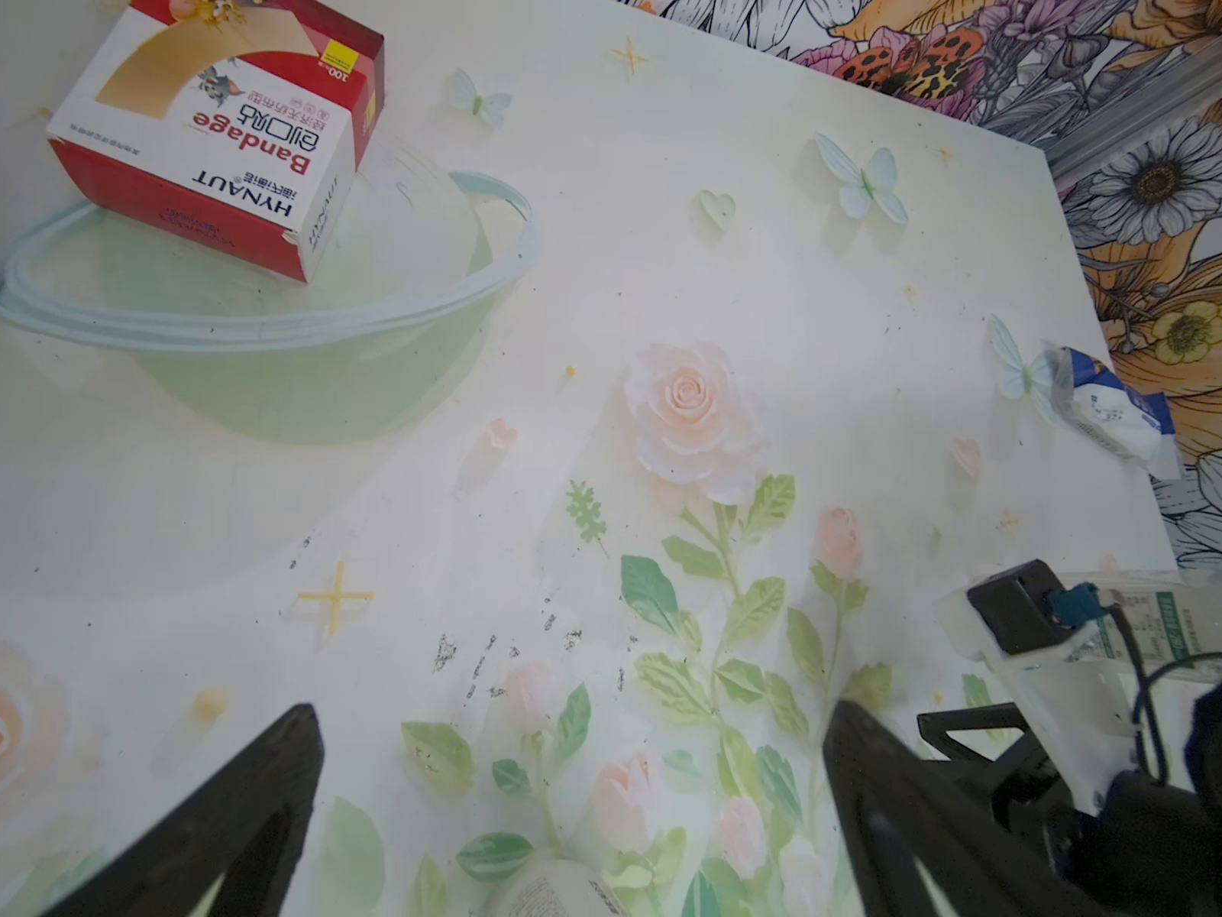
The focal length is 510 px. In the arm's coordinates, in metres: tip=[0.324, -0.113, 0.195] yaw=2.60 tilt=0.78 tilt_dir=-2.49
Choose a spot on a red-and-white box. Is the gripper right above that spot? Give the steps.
Red-and-white box: at (211, 125)
Where the gripper would land: (455, 637)
Error right in the picture ≈ -0.130 m
Error up in the picture ≈ 0.223 m
Picture right, in the arm's axes = (cos(yaw), sin(yaw)) = (cos(2.60), sin(2.60)) = (-0.857, 0.516)
Picture up, in the arm's axes = (-sin(yaw), cos(yaw)) = (-0.516, -0.857)
Move = error right * picture right + error up * picture up = -0.130 * (-0.857, 0.516) + 0.223 * (-0.516, -0.857) = (-0.004, -0.258) m
New position = tip + move = (0.324, -0.113) + (-0.004, -0.258) = (0.320, -0.371) m
Length of the move = sqrt((-0.004)^2 + (-0.258)^2) = 0.258 m
Lined up (within 0.02 m)? 0.258 >= 0.02, so no
